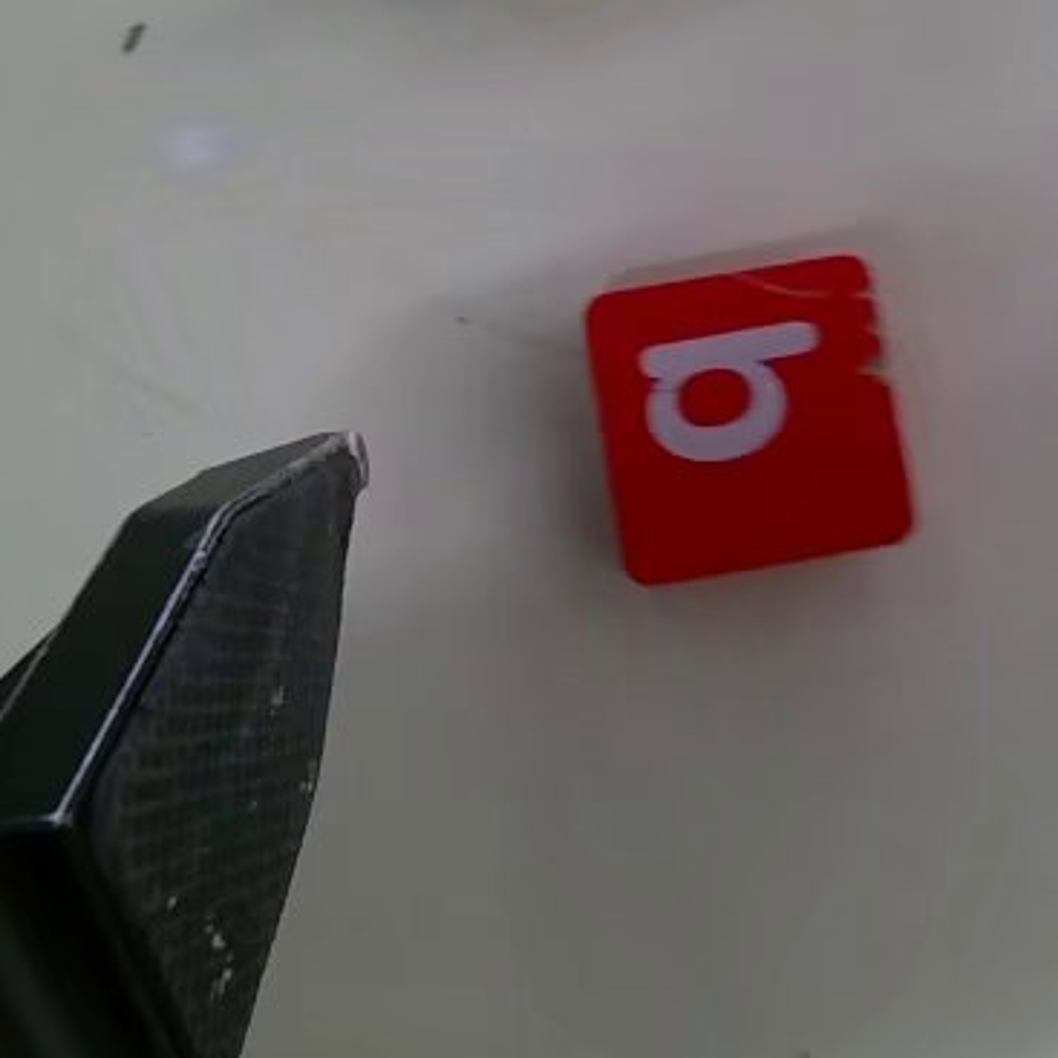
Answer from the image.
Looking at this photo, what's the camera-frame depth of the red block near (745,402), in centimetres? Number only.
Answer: 10.9
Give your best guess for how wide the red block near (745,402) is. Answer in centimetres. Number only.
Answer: 2.8
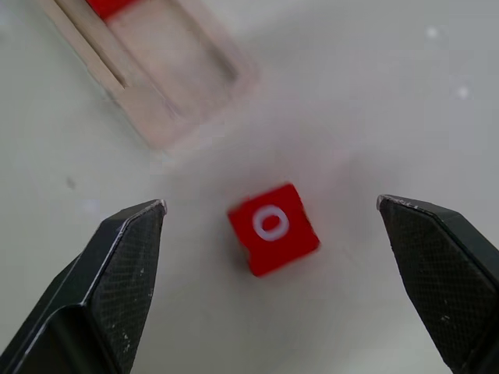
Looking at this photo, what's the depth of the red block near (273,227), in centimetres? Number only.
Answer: 11.7
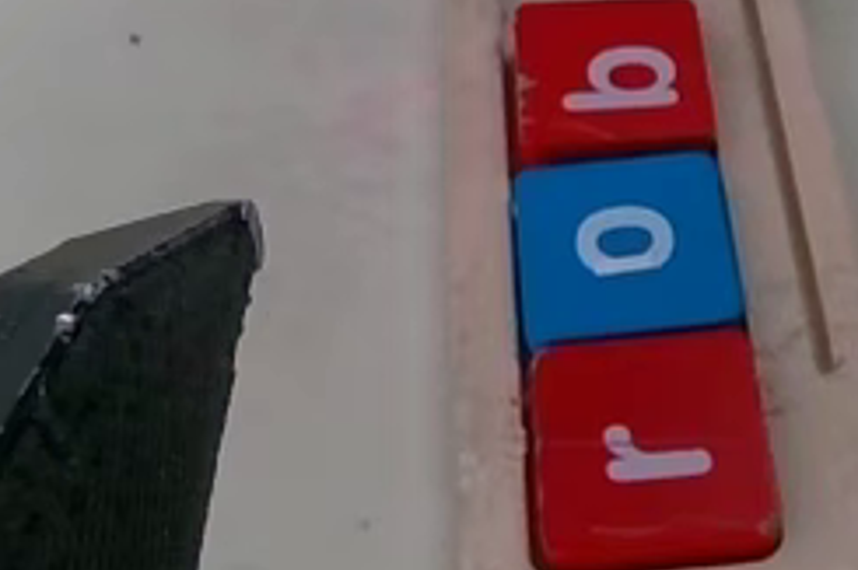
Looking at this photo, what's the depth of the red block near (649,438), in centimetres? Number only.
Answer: 17.9
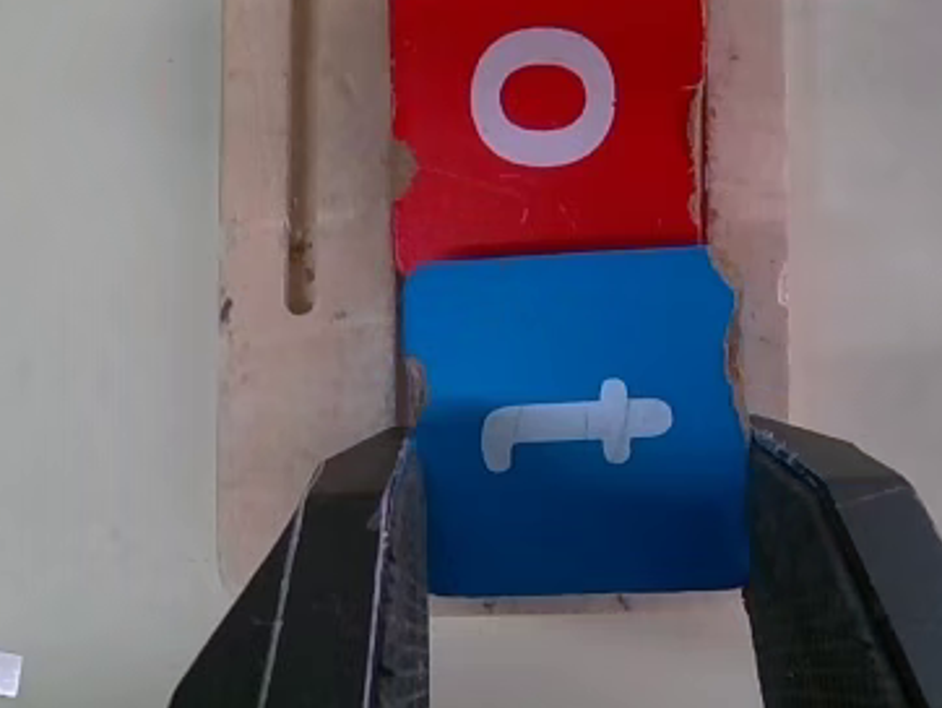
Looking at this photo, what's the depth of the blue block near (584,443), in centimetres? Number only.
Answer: 9.0
